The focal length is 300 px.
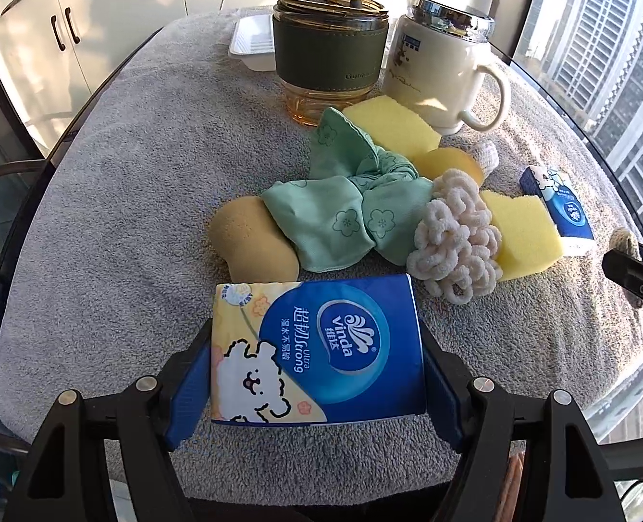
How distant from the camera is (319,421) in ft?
0.277

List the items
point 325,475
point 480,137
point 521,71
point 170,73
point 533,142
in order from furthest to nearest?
point 521,71 → point 170,73 → point 533,142 → point 480,137 → point 325,475

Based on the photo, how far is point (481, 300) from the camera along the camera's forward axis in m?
0.162

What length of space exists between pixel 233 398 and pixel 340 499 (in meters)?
0.082

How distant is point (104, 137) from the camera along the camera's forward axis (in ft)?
0.732

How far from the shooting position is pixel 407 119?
0.199m

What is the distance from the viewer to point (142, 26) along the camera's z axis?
48.0cm

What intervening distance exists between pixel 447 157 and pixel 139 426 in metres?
0.200

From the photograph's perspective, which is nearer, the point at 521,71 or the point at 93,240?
the point at 93,240

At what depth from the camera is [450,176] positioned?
0.140 m

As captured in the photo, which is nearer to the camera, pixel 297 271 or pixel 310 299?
pixel 310 299

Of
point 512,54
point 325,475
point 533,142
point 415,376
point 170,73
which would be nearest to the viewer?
point 415,376

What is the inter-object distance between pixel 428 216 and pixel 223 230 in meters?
0.098

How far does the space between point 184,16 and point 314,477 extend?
0.883 m

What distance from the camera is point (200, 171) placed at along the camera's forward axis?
197 mm

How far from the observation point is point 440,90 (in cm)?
19.5

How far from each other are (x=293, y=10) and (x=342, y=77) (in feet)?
0.199

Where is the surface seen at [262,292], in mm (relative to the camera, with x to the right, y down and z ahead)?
(-21, 11, 102)

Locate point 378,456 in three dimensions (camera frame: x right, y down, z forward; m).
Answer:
(0.028, 0.095, 0.119)

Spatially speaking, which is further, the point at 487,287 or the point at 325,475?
the point at 487,287

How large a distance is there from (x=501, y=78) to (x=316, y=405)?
0.793 ft

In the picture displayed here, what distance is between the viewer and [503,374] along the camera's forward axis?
0.139 m

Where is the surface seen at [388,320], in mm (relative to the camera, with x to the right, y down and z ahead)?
(23, 20, 97)
